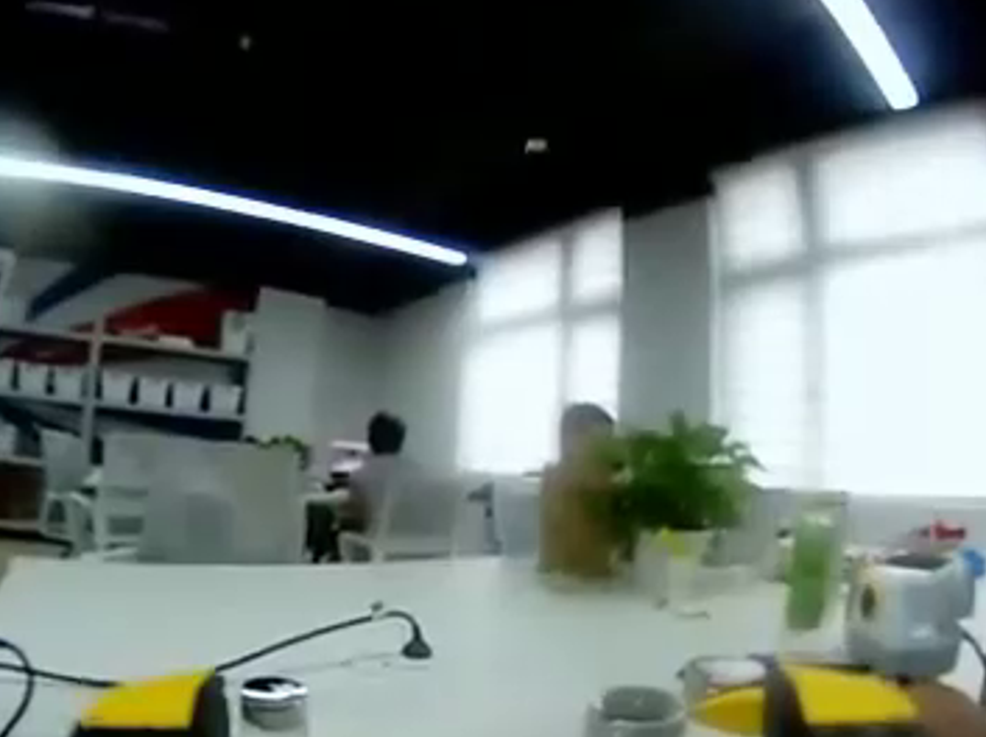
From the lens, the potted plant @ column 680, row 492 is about 1.139 meters away.
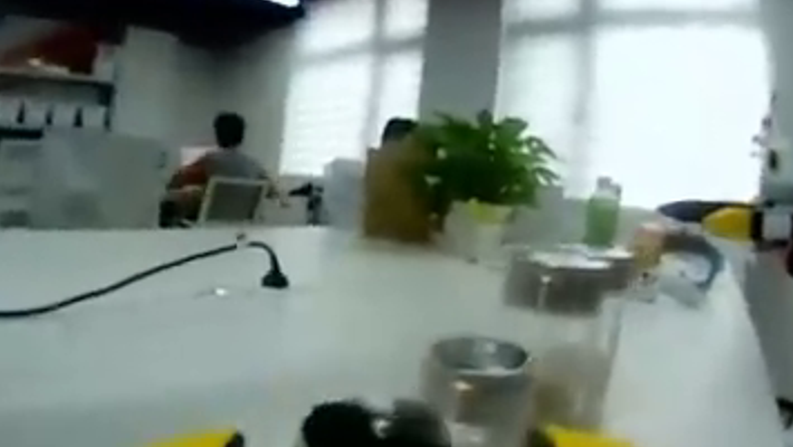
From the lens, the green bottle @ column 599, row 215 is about 0.857 meters away.
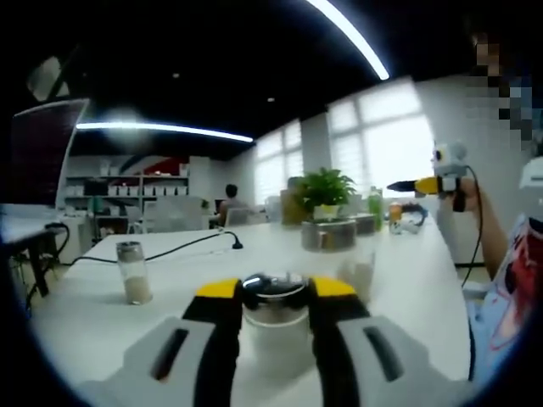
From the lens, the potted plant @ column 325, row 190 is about 1.018 meters away.
